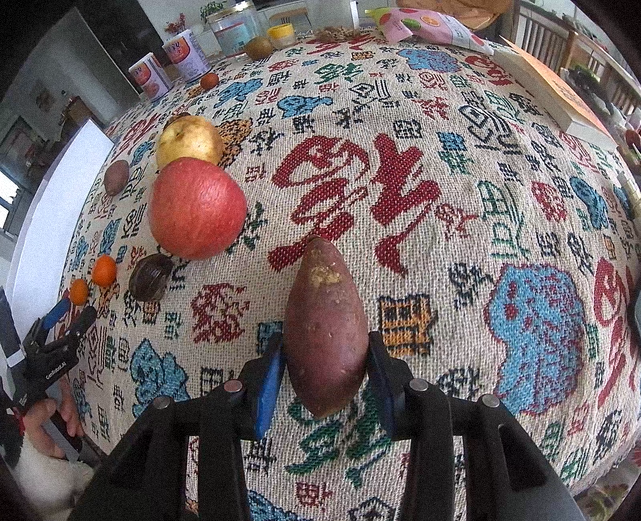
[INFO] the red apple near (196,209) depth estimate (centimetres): 12
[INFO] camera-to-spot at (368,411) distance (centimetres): 11
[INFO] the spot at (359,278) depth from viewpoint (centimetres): 14
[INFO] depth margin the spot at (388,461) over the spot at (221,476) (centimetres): 6
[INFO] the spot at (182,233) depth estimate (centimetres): 12
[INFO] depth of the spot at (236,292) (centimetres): 15
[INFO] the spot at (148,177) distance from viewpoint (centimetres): 23
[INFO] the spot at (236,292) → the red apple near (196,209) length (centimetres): 6
